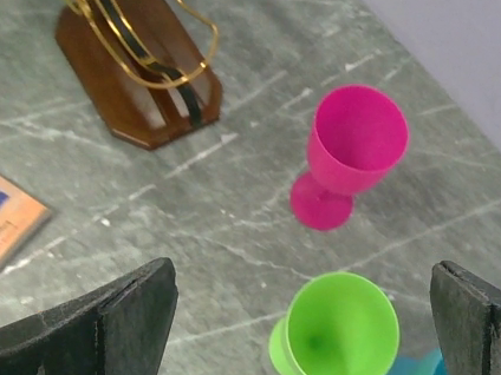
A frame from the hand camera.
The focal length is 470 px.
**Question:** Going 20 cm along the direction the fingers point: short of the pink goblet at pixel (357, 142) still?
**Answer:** yes

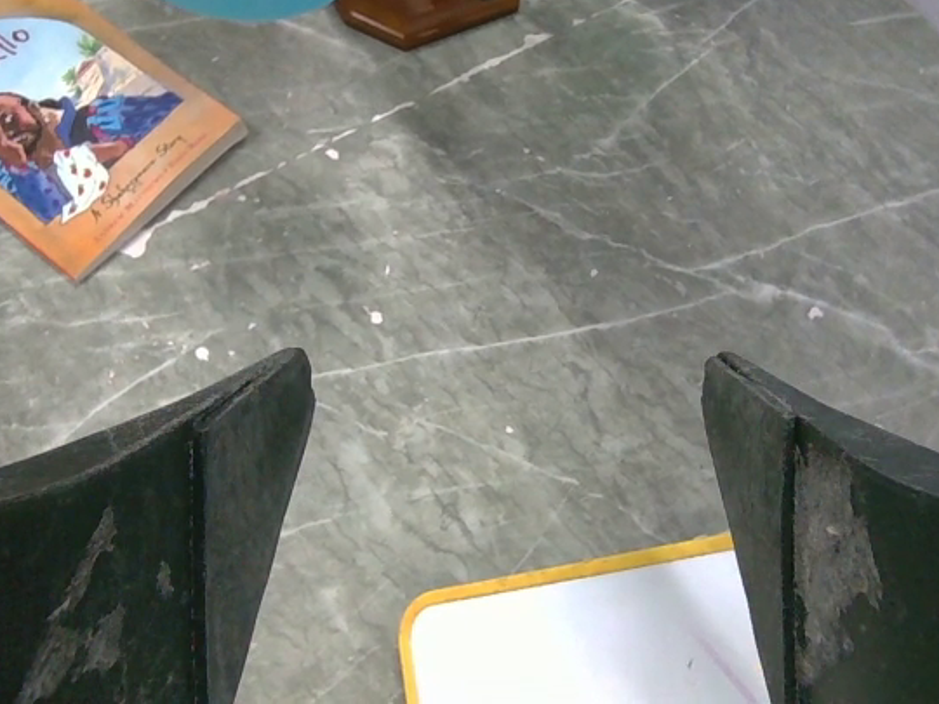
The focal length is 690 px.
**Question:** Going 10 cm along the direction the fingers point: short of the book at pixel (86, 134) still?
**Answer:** yes

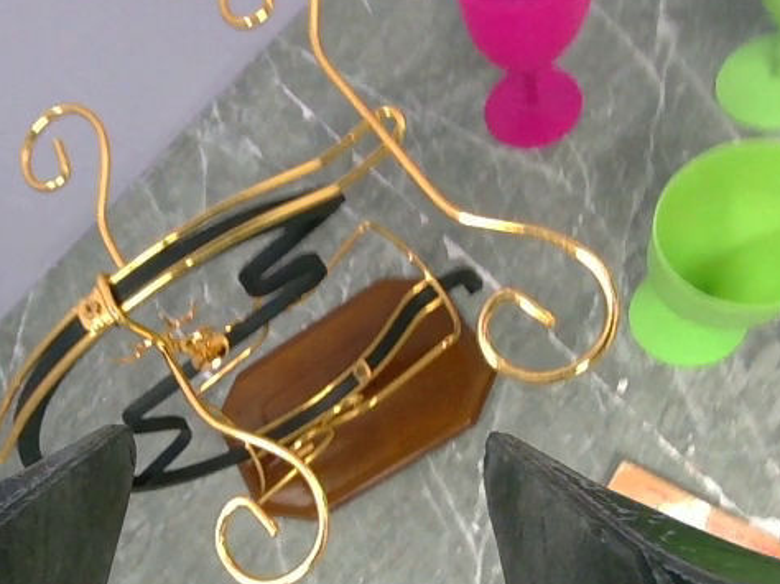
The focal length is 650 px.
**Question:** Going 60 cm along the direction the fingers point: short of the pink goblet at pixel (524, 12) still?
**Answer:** no

